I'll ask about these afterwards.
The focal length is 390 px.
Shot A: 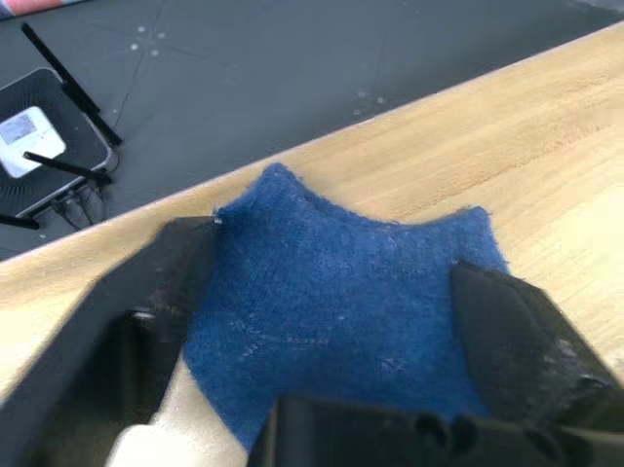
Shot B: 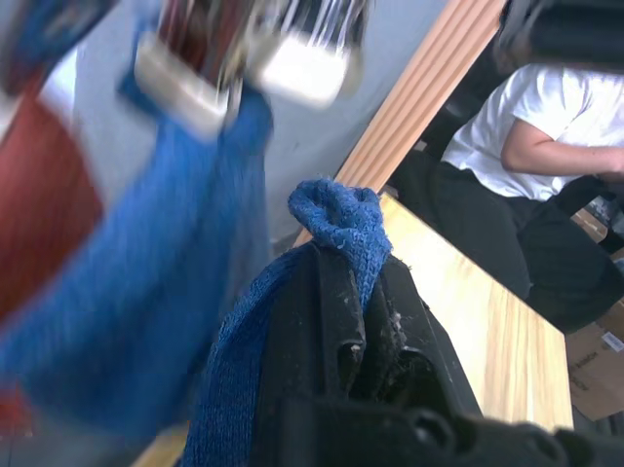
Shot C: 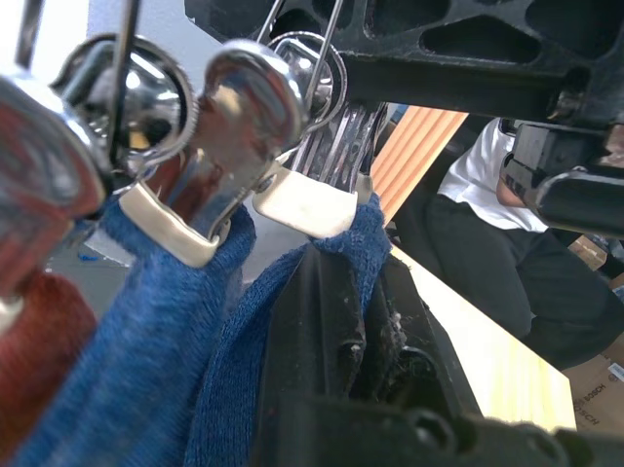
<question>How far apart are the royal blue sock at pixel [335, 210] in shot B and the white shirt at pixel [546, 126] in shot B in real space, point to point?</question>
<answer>961 millimeters</answer>
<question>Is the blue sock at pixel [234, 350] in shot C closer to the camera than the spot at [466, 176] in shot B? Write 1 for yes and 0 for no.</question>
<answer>1</answer>
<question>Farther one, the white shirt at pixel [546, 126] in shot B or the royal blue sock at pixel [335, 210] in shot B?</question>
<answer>The white shirt</answer>
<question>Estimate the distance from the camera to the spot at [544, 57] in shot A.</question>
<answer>140 millimeters</answer>
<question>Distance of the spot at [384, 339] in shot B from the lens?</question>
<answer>65 millimeters</answer>
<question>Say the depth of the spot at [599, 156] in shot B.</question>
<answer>845 millimeters</answer>
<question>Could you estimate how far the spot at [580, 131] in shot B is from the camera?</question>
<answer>854 millimeters</answer>
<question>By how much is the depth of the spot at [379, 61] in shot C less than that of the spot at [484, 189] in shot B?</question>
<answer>876 millimeters</answer>
